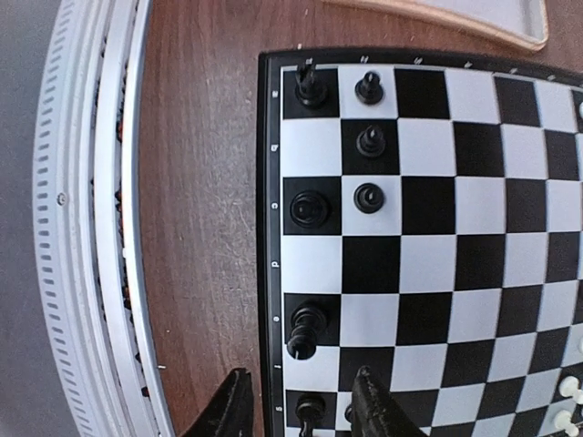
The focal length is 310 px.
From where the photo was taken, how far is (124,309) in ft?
0.663

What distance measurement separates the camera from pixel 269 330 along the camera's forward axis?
16.8cm

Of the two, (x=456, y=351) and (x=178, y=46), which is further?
(x=178, y=46)

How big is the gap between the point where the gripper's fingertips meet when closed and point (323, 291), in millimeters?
73

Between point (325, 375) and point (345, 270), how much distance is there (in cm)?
6.5

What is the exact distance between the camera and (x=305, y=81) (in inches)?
5.40

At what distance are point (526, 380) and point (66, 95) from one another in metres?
0.417

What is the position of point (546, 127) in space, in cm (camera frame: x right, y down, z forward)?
(15.3, -5.5, 14.1)

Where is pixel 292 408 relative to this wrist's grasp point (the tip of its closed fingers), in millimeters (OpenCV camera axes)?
(-4, 65, 75)

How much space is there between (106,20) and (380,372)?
348 mm

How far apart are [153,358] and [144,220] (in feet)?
0.341

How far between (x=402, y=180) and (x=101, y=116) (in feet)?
0.728

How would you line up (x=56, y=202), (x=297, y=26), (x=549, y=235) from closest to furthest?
1. (x=549, y=235)
2. (x=297, y=26)
3. (x=56, y=202)

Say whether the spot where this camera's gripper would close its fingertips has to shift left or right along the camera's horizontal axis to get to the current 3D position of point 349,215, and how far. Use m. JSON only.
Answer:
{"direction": "right", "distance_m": 0.026}

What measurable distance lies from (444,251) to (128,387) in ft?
0.841

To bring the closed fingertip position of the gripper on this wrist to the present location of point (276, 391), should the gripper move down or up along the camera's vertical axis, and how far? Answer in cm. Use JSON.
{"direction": "down", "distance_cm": 5.3}

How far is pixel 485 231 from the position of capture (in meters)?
0.149

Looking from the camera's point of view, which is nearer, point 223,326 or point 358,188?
point 358,188

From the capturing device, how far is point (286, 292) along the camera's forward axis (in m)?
0.166

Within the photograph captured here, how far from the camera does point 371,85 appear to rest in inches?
5.50

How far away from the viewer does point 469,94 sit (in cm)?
14.9

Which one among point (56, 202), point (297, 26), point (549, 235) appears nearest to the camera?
point (549, 235)

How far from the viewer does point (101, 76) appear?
202 mm

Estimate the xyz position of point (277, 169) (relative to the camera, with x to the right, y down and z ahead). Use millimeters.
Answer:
(-10, -25, 165)

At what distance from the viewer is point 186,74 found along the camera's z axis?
0.191 metres

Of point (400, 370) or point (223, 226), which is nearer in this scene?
point (400, 370)

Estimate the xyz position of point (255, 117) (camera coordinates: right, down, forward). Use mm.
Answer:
(-25, -61, 184)
